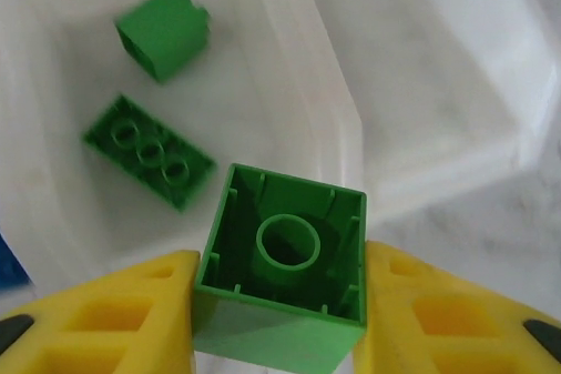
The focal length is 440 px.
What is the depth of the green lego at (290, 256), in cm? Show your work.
True size ≈ 4.1 cm
Endpoints: (266, 365), (308, 181)
Apparent size = √((308 − 266)² + (365 − 181)²) = 189 px
Depth = focal length × true size / apparent size = 440 × 4.1 / 189 = 9.5 cm
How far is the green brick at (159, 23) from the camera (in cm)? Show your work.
True size ≈ 4.0 cm
Endpoints: (142, 3), (191, 59)
Apparent size = √((191 − 142)² + (59 − 3)²) = 74 px
Depth = focal length × true size / apparent size = 440 × 4.0 / 74 = 23.8 cm
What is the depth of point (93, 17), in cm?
25.8
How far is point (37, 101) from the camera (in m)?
0.17
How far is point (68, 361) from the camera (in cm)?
5.9
